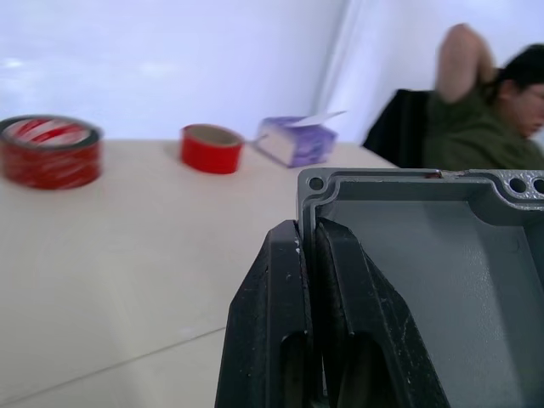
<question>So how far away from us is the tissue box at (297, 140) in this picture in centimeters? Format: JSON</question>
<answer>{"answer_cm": 58.9}</answer>
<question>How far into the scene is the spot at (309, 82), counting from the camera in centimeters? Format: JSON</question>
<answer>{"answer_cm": 84.1}</answer>
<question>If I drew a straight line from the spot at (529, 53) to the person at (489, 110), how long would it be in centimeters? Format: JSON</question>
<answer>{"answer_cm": 15.7}</answer>
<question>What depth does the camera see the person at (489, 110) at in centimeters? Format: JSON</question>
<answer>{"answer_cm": 88.9}</answer>
